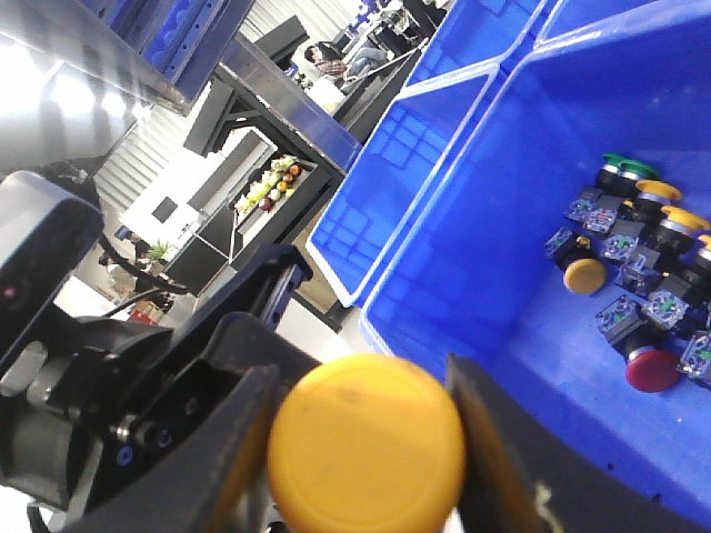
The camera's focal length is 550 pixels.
Q1. Could you estimate how much farther point (627, 156) is from the camera than point (486, 491)?
A1. About 47.4 centimetres

Q2. Say the depth of point (524, 241).
A2. About 58.0 centimetres

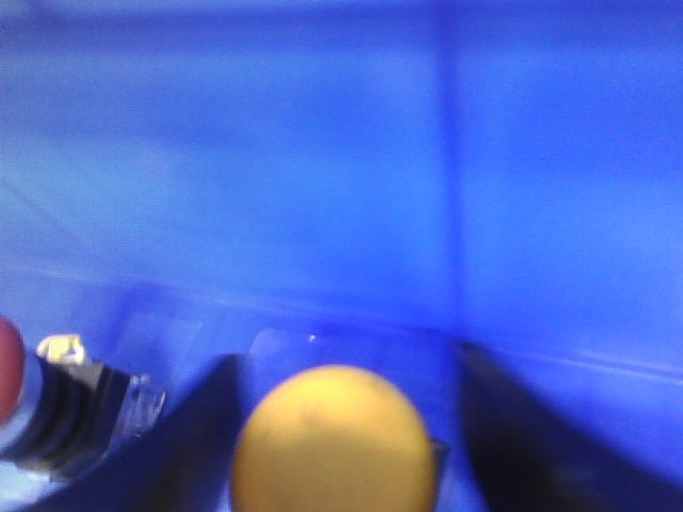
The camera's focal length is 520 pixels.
Q3. Say the depth of point (399, 155).
A3. About 10.8 centimetres

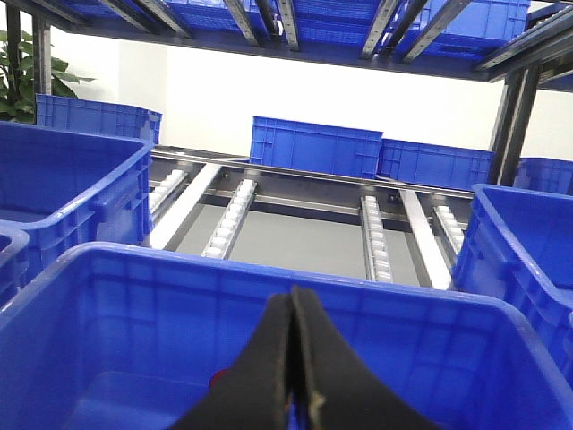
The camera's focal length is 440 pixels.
Q4. Say the depth of point (228, 251).
A4. About 80.6 centimetres

